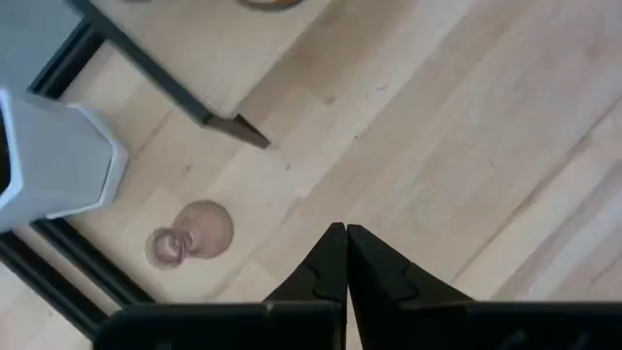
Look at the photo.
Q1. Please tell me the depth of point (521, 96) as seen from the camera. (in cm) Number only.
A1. 34.3

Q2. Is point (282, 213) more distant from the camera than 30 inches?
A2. no

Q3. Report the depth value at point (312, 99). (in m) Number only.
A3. 0.358

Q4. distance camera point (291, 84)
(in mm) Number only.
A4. 358

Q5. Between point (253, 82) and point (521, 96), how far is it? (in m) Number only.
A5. 0.300

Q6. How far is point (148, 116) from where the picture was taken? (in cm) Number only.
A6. 37.1

